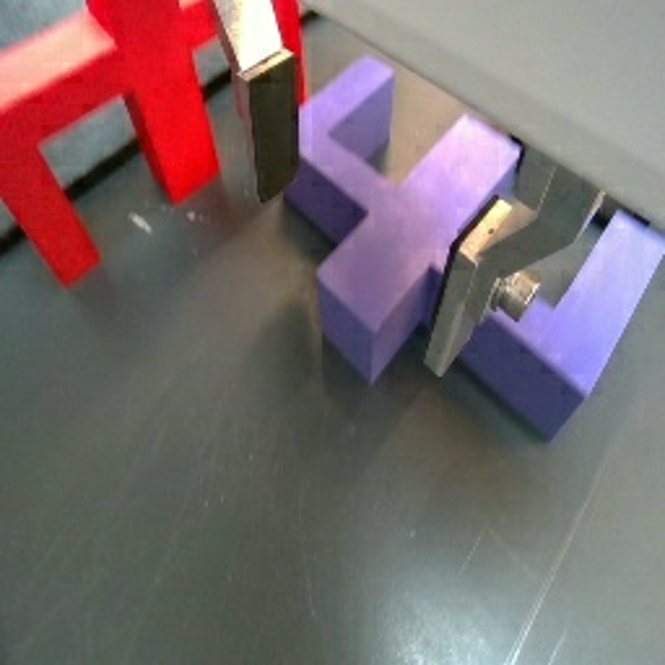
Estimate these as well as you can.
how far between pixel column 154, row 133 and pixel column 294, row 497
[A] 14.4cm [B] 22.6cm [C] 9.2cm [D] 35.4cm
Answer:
[A]
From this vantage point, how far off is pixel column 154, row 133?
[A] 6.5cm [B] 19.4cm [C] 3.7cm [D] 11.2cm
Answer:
[B]
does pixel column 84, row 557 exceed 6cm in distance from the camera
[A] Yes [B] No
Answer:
[A]
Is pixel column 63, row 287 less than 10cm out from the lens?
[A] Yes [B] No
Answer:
[B]
